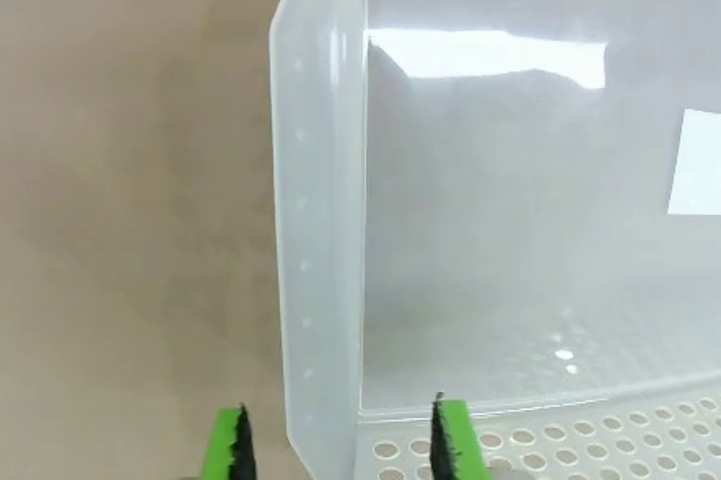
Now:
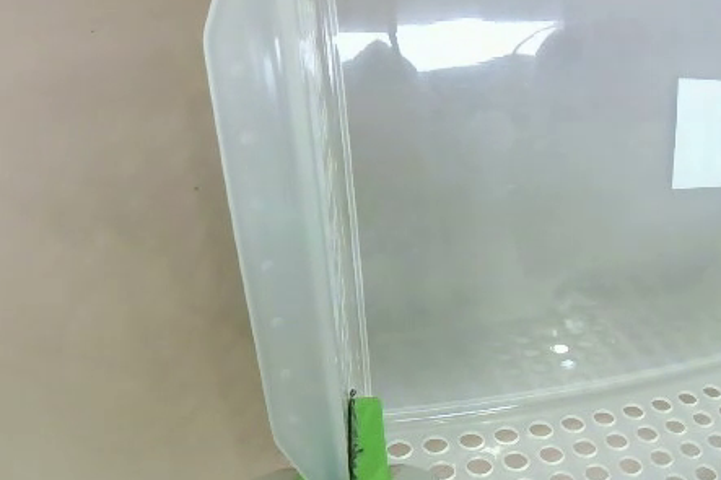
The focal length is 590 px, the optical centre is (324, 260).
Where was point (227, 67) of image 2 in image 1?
moved
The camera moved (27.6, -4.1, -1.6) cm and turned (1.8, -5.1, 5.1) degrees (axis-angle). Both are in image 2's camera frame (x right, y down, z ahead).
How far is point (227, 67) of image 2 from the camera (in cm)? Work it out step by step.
Match in image 1: it moved, so can't triangulate
Depth by eye ≈ 8.4 cm
